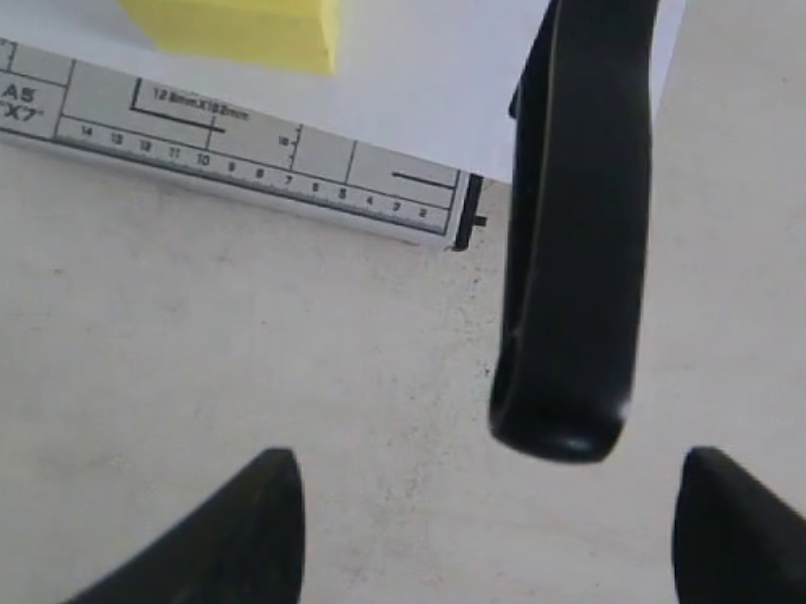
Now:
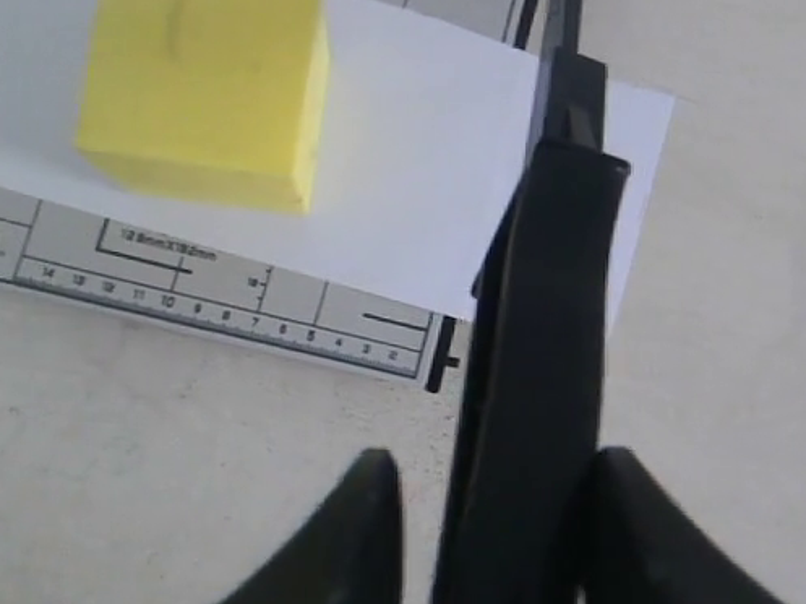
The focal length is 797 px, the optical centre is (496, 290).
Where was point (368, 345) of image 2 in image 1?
[399, 202]
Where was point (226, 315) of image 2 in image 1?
[259, 173]
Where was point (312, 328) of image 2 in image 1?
[343, 186]
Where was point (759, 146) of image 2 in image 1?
[786, 7]
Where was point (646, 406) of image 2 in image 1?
[667, 268]
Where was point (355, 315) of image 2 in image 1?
[385, 174]
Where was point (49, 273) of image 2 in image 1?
[87, 132]
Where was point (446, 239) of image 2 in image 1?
[472, 98]
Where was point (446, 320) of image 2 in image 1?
[473, 179]
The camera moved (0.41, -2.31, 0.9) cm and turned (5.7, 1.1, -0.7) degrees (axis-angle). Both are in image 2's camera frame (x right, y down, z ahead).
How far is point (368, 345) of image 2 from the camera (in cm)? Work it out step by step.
In image 1: (399, 202)
Lens distortion: small
Corrected for the turn = (399, 202) rotated by (-5.7, -1.1, 0.7) degrees = (385, 280)
Shift in y = 280 - 345 = -65 px
Pixels from centre = 280 - 290 = -10 px
Depth = (focal length * move down - pixels from centre * move ahead) / shift = (797 * (-2.31) - (-10) * 0.9) / (-65) = (-1841.07 - (-9)) / (-65) = -1832.07 / (-65) = 28.2 cm
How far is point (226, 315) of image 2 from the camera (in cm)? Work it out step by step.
In image 1: (259, 173)
Lens distortion: small
Corrected for the turn = (259, 173) rotated by (-5.7, -1.1, 0.7) degrees = (246, 250)
Shift in y = 250 - 315 = -65 px
Pixels from centre = 250 - 290 = -40 px
Depth = (focal length * move down - pixels from centre * move ahead) / shift = (797 * (-2.31) - (-40) * 0.9) / (-65) = (-1841.07 - (-36)) / (-65) = -1805.07 / (-65) = 27.8 cm
